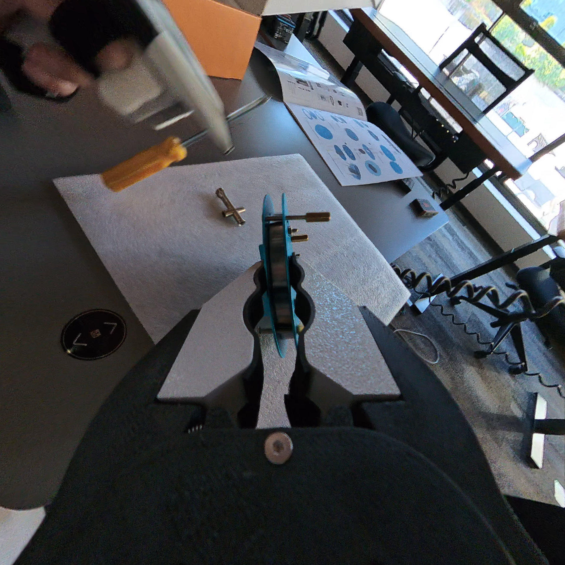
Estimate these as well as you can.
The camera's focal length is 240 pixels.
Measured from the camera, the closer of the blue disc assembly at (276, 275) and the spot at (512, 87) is the blue disc assembly at (276, 275).
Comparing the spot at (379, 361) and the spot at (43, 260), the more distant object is the spot at (43, 260).
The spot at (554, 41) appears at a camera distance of 81.1 inches.
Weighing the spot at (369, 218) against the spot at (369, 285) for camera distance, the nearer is the spot at (369, 285).
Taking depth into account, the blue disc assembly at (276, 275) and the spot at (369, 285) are 8.5 inches apart.
